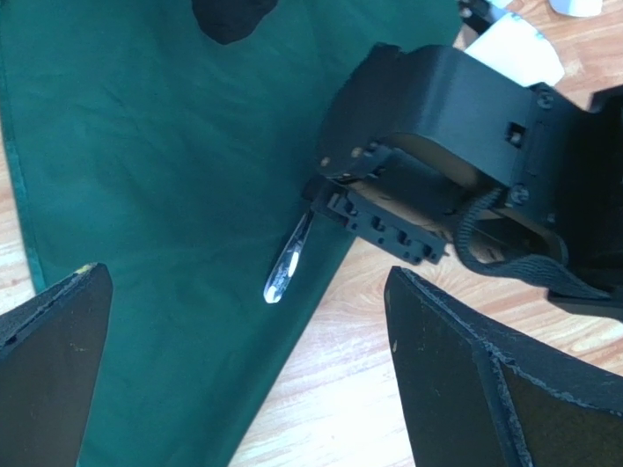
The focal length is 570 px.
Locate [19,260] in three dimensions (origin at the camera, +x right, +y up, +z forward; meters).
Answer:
(-0.199, -0.019, 0.371)

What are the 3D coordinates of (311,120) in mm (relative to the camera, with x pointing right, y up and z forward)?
(-1, 88, 443)

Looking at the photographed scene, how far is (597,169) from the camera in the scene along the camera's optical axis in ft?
0.719

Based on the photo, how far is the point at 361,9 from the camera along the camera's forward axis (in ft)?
1.532

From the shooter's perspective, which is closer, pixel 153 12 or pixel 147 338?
pixel 147 338

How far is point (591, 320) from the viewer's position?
19.15 inches

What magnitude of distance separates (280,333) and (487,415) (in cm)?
32.9

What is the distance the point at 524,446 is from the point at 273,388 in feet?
1.127

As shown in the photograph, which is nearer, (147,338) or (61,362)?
(61,362)

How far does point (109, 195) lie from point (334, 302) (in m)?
0.181

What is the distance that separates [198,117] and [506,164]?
26.9cm

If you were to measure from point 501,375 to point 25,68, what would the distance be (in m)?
0.406

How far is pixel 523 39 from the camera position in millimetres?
314

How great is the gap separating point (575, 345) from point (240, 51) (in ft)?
1.153

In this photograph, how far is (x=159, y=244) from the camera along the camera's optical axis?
1.305ft

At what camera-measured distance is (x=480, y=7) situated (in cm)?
32.3

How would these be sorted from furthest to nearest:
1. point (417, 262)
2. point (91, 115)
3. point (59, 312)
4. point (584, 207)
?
point (91, 115)
point (417, 262)
point (584, 207)
point (59, 312)

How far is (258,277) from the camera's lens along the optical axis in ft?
1.361

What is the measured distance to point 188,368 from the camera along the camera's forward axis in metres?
0.392

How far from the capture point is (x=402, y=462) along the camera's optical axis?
0.427 meters

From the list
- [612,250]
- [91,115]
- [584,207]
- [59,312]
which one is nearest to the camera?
[59,312]

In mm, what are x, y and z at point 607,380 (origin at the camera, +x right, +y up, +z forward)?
(41, -20, 85)

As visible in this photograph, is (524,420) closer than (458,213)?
Yes
